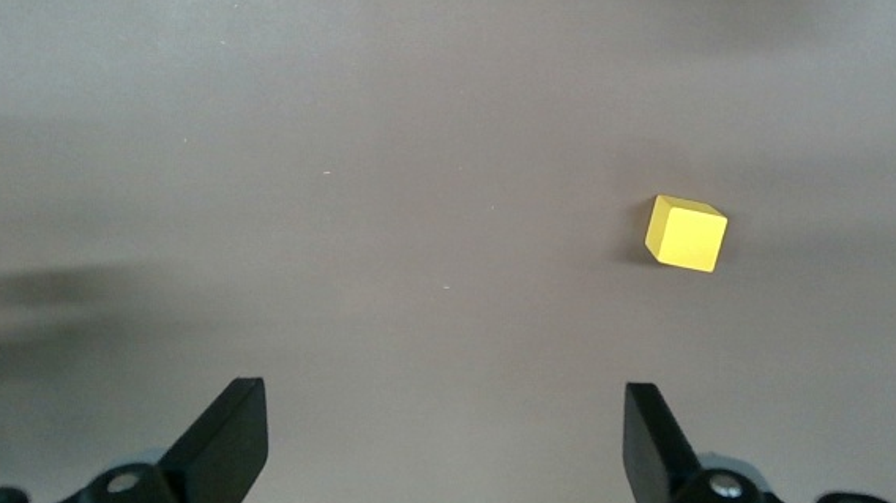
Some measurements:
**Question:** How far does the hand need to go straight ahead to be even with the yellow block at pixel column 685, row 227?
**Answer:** approx. 34.5 centimeters

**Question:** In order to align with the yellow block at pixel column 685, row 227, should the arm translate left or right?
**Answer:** right

